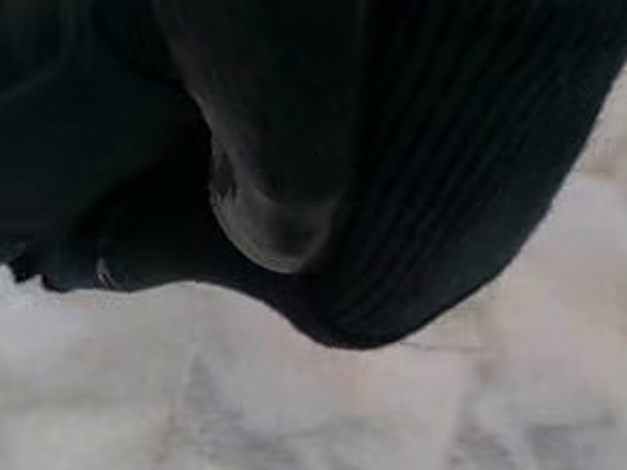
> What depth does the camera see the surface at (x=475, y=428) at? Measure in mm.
822 mm
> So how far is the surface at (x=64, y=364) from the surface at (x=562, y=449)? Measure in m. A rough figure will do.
0.51 m
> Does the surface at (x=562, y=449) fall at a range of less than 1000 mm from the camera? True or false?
True
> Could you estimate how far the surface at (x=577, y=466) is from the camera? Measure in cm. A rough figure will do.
86 cm
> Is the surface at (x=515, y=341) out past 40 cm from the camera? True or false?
True
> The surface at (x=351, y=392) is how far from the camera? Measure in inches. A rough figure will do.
31 in
